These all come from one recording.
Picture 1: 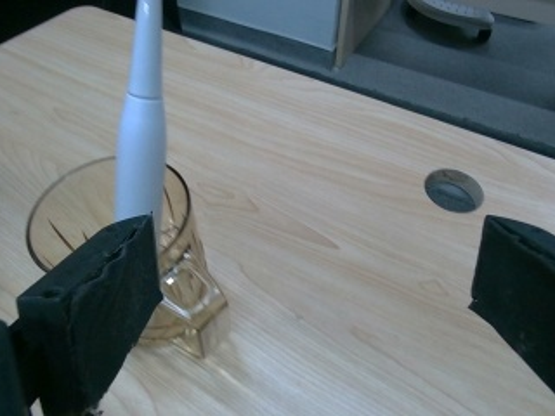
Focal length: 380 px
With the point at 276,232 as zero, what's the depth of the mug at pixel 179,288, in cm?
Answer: -11.7 cm
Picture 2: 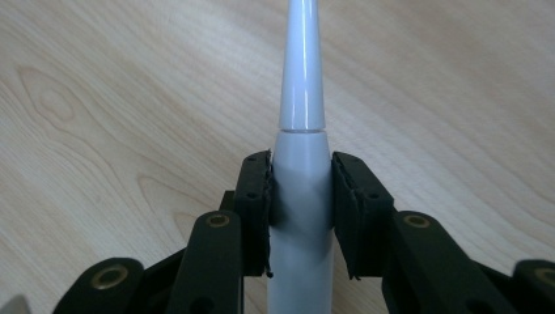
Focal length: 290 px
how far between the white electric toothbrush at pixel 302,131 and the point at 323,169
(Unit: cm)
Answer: 1.4 cm
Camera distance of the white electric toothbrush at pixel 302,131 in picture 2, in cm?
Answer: 8.5 cm
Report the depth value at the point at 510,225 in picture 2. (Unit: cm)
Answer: 13.6 cm
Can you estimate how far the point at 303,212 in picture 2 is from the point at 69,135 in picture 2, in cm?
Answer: 15.1 cm
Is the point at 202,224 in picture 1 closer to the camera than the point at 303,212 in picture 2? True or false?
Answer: false
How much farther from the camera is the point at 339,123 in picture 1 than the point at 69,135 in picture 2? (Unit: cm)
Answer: 21.2 cm
